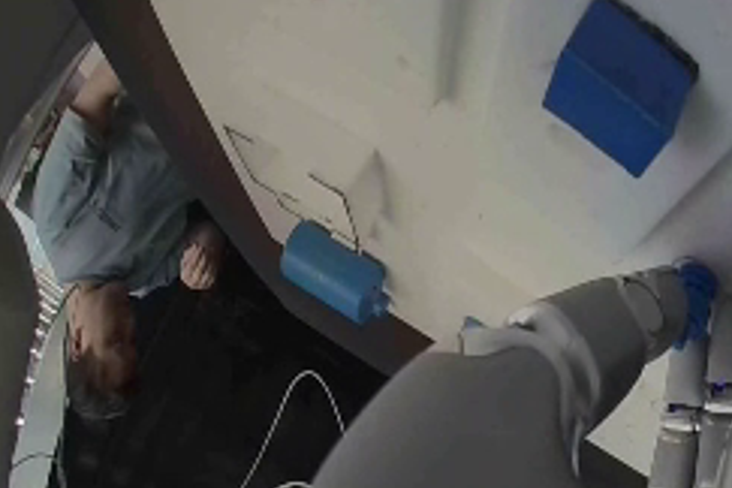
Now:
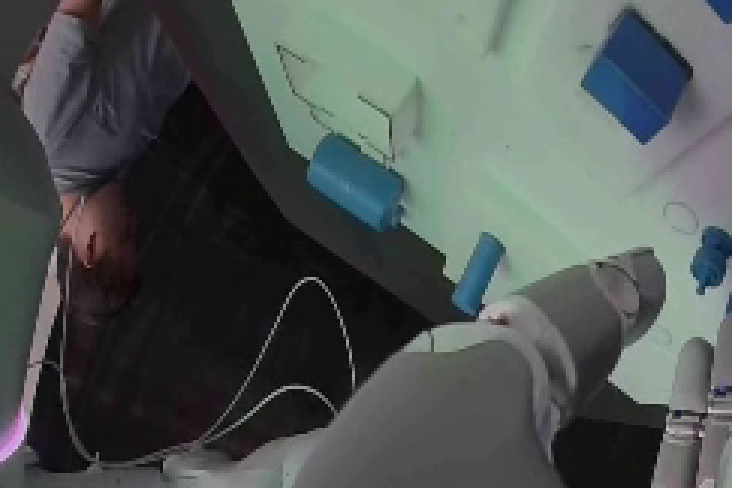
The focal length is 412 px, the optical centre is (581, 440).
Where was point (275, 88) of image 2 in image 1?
[245, 176]
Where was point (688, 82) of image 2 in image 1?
[693, 85]
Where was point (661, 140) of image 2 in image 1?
[663, 169]
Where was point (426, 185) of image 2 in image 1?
[404, 269]
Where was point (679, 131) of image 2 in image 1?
[688, 156]
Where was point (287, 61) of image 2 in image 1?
[238, 144]
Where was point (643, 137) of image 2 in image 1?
[638, 166]
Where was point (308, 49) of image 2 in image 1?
[254, 127]
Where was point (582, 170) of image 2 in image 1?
[570, 231]
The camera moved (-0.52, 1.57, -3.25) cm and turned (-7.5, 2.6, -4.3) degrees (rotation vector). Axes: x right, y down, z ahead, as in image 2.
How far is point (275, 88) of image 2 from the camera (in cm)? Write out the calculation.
In image 1: (245, 176)
Lens distortion: too large to triangulate
Depth by eye: about 19.5 cm
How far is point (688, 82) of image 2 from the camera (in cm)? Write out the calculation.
In image 1: (693, 85)
Lens distortion: too large to triangulate
Depth by eye: about 9.1 cm
